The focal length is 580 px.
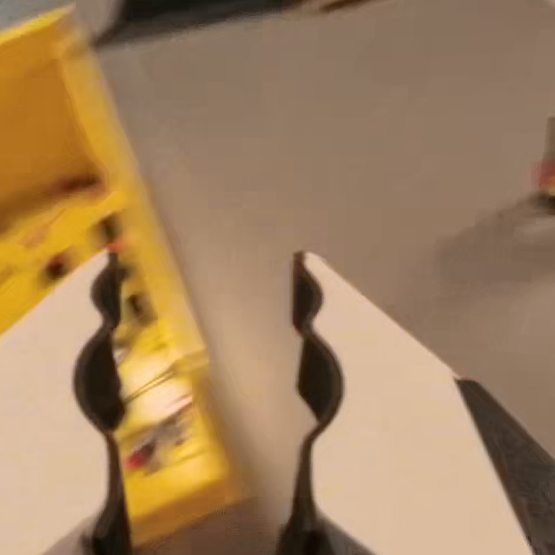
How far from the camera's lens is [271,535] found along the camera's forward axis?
250 mm

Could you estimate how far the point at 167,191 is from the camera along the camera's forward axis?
39.5 centimetres

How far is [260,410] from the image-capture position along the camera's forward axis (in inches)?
11.31

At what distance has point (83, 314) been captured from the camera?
0.345 ft
